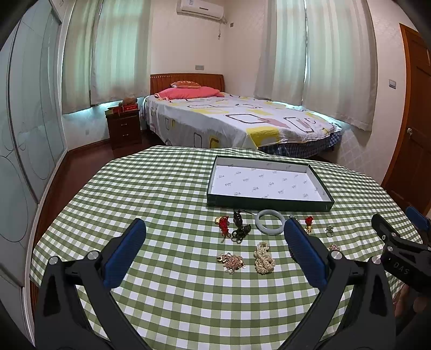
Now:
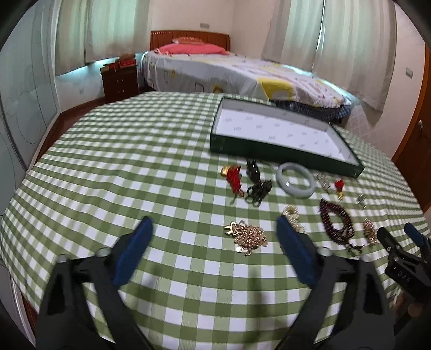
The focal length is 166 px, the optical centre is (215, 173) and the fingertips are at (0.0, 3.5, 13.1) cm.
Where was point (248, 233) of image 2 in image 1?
[232, 260]
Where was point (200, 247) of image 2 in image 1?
[202, 269]
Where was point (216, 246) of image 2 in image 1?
[212, 268]
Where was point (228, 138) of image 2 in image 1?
[220, 196]
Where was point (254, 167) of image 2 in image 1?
[238, 217]
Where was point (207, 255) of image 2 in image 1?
[206, 274]
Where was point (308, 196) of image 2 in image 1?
[279, 233]
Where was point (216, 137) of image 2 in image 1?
[211, 195]
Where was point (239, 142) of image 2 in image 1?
[228, 198]
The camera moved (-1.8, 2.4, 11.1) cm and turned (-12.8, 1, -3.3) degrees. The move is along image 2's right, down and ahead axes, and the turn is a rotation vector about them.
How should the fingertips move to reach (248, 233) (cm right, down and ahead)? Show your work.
Same point in image 1: (232, 260)
Lens distortion: noticeable, but triangulation still works here
With the camera's turn undone = (232, 260) rotated by (12.8, -1, 3.3) degrees = (224, 218)
Parallax in x = 224 - 248 = -24 px
Pixels from centre = 224 - 215 = 9 px
Depth = (focal length * move right - pixels from centre * move ahead) / parallax = (166 * (-1.8) - 9 * 11.1) / (-24) = (-298.8 - 99.9) / (-24) = -398.7 / (-24) = 16.6 cm
Right of the camera ~ 3.5 cm
Down from the camera ~ 6.3 cm
Offset = (right, down, depth) - fingertips = (3.5, 6.3, 16.6) - (0.0, 3.5, 13.1) = (3.5, 2.8, 3.5) cm
Is that point where the fingertips would close? no
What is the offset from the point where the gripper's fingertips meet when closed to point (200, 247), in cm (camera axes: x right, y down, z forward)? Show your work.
Same point in image 1: (202, 269)
Lens distortion: too large to triangulate
Depth ~ 15.9 cm
Right of the camera ~ -1.5 cm
Down from the camera ~ 7.5 cm
Offset = (right, down, depth) - fingertips = (-1.5, 7.5, 15.9) - (0.0, 3.5, 13.1) = (-1.5, 4.0, 2.8) cm
Is that point where the fingertips would close? no
